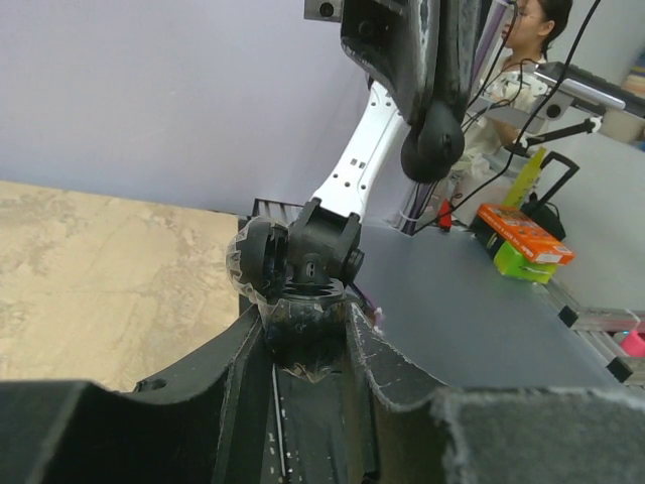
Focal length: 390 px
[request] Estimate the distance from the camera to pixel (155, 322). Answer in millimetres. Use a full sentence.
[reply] The distance between the camera and pixel (155, 322) comes out to 439 mm.
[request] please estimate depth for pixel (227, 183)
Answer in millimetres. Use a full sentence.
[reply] Relative to the camera, pixel (227, 183) sits at a depth of 700 mm.
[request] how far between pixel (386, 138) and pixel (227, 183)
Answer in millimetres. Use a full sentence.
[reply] The real-world distance between pixel (386, 138) and pixel (227, 183) is approximately 349 mm.
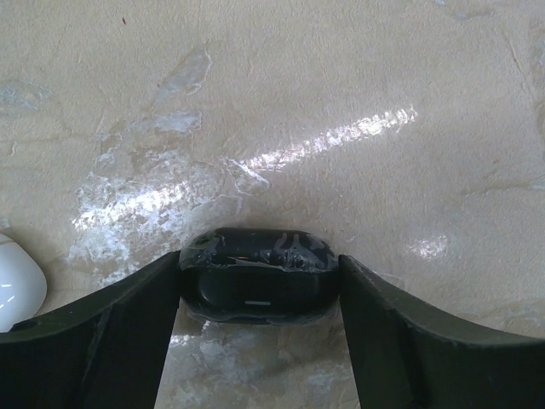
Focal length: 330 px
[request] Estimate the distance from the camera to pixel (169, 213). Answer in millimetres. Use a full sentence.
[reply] The distance between the camera and pixel (169, 213) comes out to 151 mm.
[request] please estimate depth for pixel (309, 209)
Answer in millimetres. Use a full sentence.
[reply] Relative to the camera, pixel (309, 209) sits at a depth of 152 mm.
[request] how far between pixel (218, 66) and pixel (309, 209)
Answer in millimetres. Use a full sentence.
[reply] The real-world distance between pixel (218, 66) and pixel (309, 209) is approximately 76 mm.
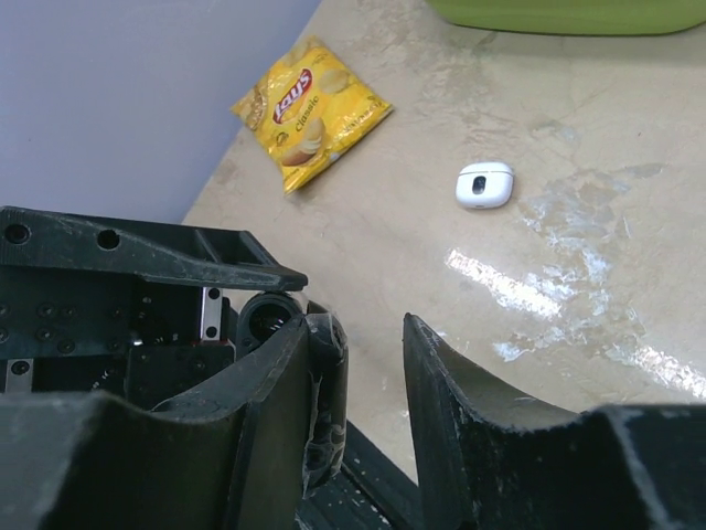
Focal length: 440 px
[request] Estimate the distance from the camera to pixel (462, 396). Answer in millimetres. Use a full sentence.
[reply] The distance between the camera and pixel (462, 396) comes out to 78 mm.
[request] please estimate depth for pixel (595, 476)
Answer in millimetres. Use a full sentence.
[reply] Relative to the camera, pixel (595, 476) sits at a depth of 35 mm.
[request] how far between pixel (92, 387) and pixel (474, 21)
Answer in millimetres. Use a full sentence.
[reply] The real-world distance between pixel (92, 387) and pixel (474, 21) is approximately 507 mm.
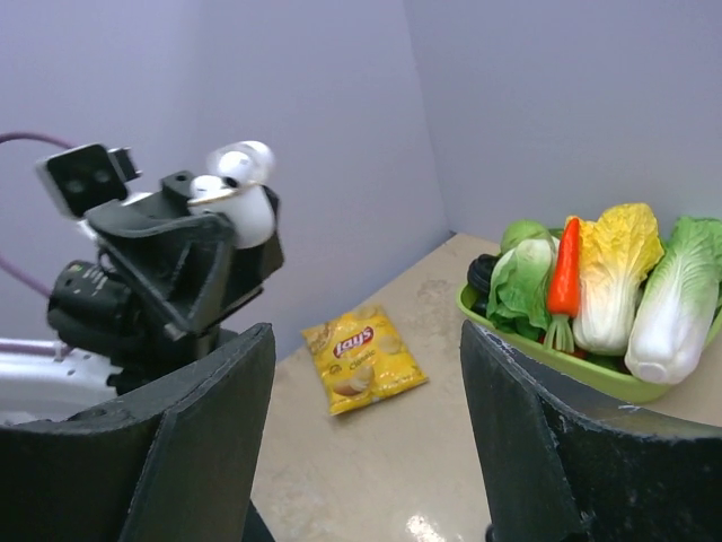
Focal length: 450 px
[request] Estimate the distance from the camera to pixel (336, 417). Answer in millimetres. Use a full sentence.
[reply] The distance between the camera and pixel (336, 417) comes out to 728 mm.
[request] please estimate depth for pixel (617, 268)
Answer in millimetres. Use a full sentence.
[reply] Relative to the camera, pixel (617, 268) sits at a depth of 593 mm.
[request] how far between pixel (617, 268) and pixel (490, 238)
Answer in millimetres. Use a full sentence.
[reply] The real-world distance between pixel (617, 268) and pixel (490, 238) is approximately 432 mm.
